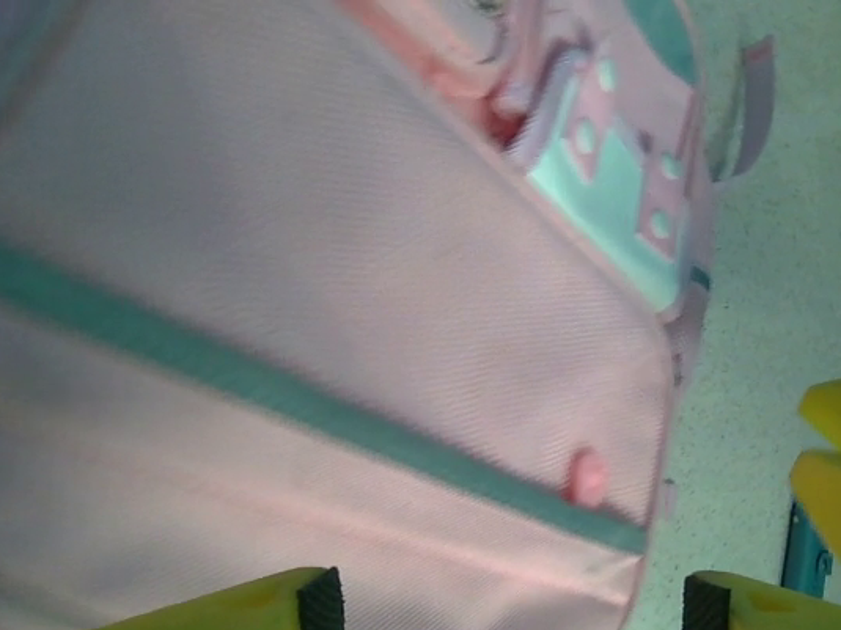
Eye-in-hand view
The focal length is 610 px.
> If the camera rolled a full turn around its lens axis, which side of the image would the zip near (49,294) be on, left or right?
left
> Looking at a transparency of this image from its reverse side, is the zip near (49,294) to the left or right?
right
